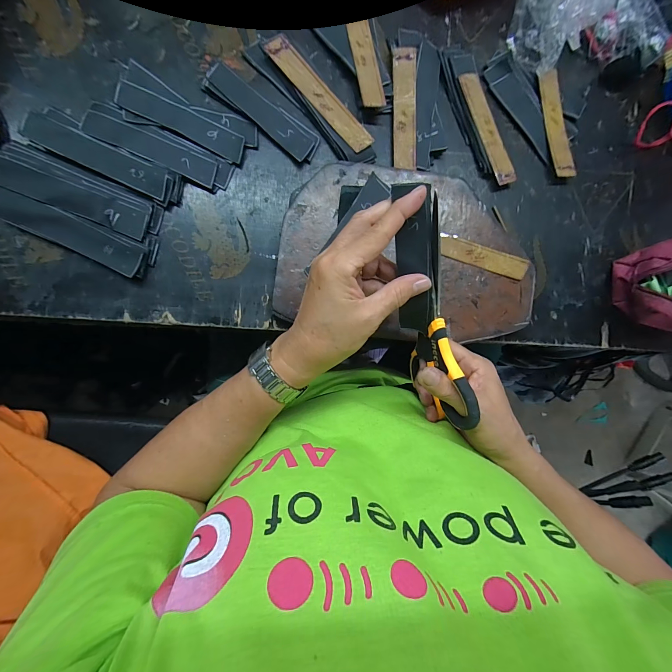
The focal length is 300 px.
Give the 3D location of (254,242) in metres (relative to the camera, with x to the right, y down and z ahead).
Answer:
(-0.084, -0.096, 0.311)

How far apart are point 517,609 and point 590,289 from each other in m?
0.354

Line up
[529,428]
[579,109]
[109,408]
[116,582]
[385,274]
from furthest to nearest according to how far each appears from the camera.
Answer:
1. [529,428]
2. [109,408]
3. [579,109]
4. [385,274]
5. [116,582]

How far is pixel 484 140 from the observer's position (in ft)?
1.097

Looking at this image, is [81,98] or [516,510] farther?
[81,98]

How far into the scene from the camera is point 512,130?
0.350m

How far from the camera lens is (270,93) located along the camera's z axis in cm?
31.1

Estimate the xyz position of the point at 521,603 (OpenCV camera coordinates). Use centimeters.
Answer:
(9.1, 13.2, 14.9)

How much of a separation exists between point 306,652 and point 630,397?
5.150 ft

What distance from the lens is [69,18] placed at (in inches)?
11.32

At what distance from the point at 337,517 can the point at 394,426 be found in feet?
0.329

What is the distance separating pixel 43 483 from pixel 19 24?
53.1 cm

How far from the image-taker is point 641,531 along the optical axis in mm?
1144

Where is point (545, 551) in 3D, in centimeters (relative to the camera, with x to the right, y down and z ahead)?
(12.0, 12.4, 17.5)

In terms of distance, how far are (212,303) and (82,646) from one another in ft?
0.792

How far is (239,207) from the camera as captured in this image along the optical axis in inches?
12.15

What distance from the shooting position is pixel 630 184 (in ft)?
1.199

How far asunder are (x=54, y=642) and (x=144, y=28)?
47.3 cm

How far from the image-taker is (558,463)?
1.163 meters

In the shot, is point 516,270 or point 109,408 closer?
point 516,270

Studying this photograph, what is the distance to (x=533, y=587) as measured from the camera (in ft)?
0.505

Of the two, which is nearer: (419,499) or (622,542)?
(419,499)

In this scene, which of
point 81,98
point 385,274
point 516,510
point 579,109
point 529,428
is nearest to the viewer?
point 516,510
